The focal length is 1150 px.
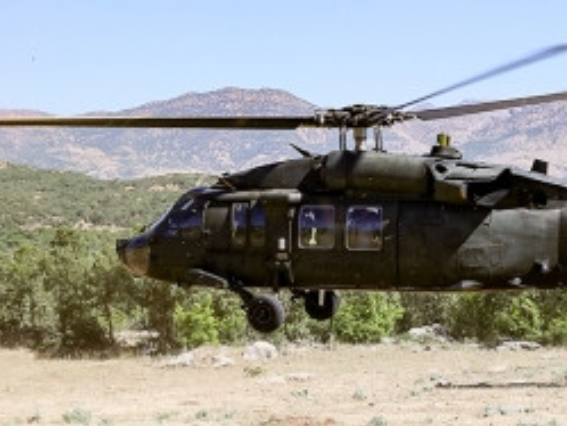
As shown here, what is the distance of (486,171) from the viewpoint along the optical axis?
18778 mm

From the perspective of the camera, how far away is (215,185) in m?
20.1

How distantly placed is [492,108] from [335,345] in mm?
35696

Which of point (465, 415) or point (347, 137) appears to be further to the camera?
point (465, 415)

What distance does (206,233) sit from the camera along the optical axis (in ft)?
65.0

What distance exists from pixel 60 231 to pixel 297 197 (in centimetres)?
4124

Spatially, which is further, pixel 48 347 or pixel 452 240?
pixel 48 347

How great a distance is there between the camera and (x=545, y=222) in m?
18.4

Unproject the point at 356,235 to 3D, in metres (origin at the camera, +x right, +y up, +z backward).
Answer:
(1.21, -0.38, -18.87)

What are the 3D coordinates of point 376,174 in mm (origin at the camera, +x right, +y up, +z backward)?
(1542, 637, -18852)

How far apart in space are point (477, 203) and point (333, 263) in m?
2.56

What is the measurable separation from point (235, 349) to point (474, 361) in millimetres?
11187

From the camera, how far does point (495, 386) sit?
33742 millimetres

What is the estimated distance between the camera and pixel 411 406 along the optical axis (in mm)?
29065

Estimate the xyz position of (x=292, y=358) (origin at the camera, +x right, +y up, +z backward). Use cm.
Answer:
(37, -573, -4509)

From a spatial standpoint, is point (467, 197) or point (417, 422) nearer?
point (467, 197)

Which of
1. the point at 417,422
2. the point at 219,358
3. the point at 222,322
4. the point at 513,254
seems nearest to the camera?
the point at 513,254

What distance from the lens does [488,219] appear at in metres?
18.5

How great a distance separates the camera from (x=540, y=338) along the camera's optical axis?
53.7m

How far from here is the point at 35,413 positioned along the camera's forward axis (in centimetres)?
3029

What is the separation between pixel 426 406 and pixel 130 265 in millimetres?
11168

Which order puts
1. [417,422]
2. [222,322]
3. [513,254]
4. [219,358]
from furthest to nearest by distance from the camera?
[222,322]
[219,358]
[417,422]
[513,254]

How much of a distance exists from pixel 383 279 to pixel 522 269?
228 cm
